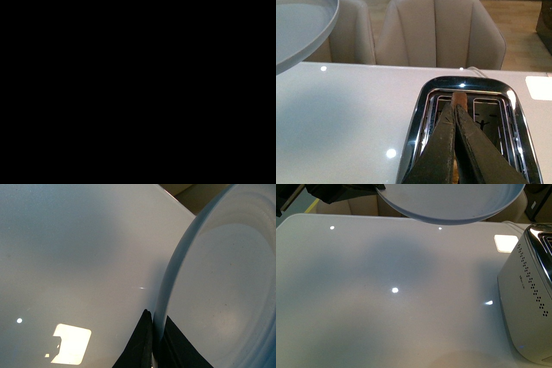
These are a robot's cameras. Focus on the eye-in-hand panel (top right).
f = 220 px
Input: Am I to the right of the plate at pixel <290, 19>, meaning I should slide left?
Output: yes
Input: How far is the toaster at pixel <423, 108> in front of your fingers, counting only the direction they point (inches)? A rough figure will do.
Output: 6 in
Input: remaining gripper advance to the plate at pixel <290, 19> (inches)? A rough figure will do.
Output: 9 in
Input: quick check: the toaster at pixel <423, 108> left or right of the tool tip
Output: left
